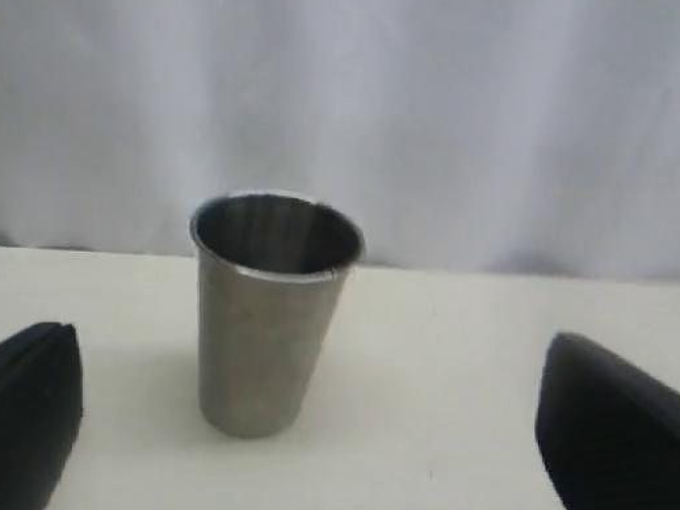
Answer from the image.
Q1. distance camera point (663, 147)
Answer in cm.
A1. Around 54.2 cm

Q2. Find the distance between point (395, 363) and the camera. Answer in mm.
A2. Around 449 mm

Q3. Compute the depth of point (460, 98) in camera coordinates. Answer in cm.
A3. Around 48.5 cm

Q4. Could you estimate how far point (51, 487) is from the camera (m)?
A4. Around 0.110 m

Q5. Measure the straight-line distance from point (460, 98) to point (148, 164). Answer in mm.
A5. Around 237 mm

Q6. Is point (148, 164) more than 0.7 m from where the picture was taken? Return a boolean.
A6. False

